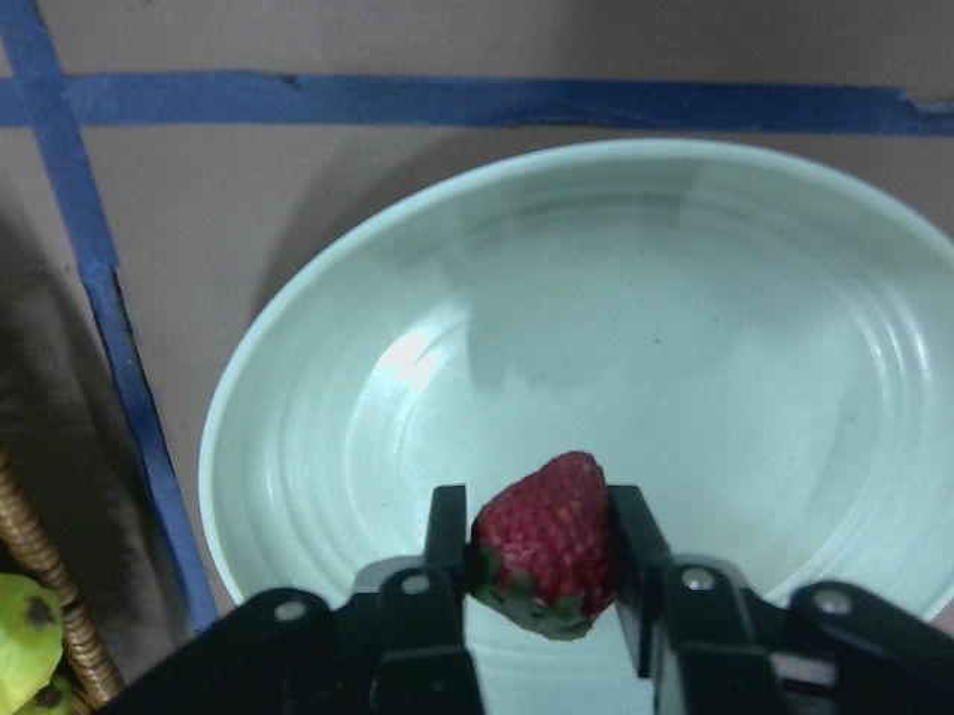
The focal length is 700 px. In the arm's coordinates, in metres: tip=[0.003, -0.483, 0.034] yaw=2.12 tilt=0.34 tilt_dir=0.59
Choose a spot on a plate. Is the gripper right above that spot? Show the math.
Plate: at (713, 316)
Where the gripper would land: (539, 524)
Offset right in the image ≈ 0.042 m
Offset up in the image ≈ 0.039 m
Image right, in the arm's axes = (cos(yaw), sin(yaw)) = (cos(2.12), sin(2.12)) = (-0.522, 0.853)
Image up, in the arm's axes = (-sin(yaw), cos(yaw)) = (-0.853, -0.522)
Move = offset right × image right + offset up × image up = 0.042 × (-0.522, 0.853) + 0.039 × (-0.853, -0.522) = (-0.055, 0.015) m
New position = tip + move = (0.003, -0.483) + (-0.055, 0.015) = (-0.052, -0.468) m
Length of the move = √((-0.055)² + 0.015²) = 0.057 m
Lined up (within 0.02 m)? 0.057 ≥ 0.02, so no
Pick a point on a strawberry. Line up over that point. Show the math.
Strawberry: at (538, 551)
Where the gripper would land: (539, 524)
Offset right in the image ≈ -0.001 m
Offset up in the image ≈ 0.017 m, after correcting for the viewing angle (in raw pixels, the point is below the landing spot)
Image right, in the arm's axes = (cos(yaw), sin(yaw)) = (cos(2.12), sin(2.12)) = (-0.522, 0.853)
Image up, in the arm's axes = (-sin(yaw), cos(yaw)) = (-0.853, -0.522)
Move = offset right × image right + offset up × image up = -0.001 × (-0.522, 0.853) + 0.017 × (-0.853, -0.522) = (-0.014, -0.010) m
New position = tip + move = (0.003, -0.483) + (-0.014, -0.010) = (-0.011, -0.493) m
Length of the move = √((-0.014)² + (-0.010)²) = 0.017 m
Lined up to begin with (within 0.02 m)? 0.017 < 0.02, so yes
